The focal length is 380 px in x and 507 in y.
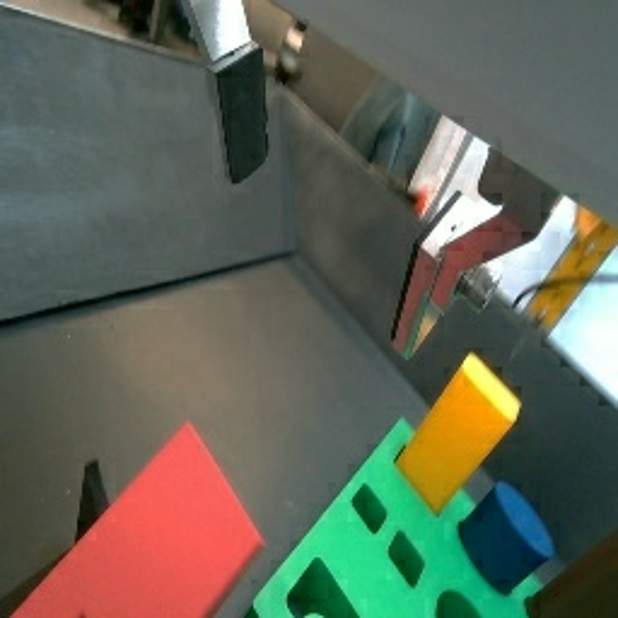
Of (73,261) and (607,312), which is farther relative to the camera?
(607,312)

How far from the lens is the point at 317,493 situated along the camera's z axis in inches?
14.20

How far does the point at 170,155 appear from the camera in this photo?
1.488 feet

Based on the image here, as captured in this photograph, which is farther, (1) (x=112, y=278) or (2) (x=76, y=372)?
(1) (x=112, y=278)

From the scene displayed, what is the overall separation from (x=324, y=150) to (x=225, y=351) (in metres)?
0.306

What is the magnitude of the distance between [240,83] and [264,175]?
0.445 metres

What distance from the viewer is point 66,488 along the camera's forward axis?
26.8 cm

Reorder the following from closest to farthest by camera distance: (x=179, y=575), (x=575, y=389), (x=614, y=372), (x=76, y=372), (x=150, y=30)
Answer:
(x=179, y=575), (x=76, y=372), (x=575, y=389), (x=614, y=372), (x=150, y=30)

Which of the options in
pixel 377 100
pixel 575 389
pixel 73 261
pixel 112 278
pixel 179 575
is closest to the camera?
pixel 179 575

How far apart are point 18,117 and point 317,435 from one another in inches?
14.37

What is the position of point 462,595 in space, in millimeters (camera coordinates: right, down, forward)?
(129, 172, 300)

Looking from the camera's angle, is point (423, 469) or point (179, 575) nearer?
point (179, 575)

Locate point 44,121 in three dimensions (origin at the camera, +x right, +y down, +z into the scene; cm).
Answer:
(-24.3, -13.3, 35.2)

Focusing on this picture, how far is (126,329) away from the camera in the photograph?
37.7cm

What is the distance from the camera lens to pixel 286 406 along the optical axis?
1.350 feet

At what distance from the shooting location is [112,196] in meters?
0.395

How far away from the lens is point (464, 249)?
99 millimetres

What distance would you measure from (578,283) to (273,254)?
41.0 centimetres

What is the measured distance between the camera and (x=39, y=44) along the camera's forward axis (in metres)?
0.355

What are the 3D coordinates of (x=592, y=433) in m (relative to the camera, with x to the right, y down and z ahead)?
(0.339, 0.109, 0.435)

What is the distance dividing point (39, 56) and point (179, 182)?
6.24 inches

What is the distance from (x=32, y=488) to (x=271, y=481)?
183 mm

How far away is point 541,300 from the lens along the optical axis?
506mm
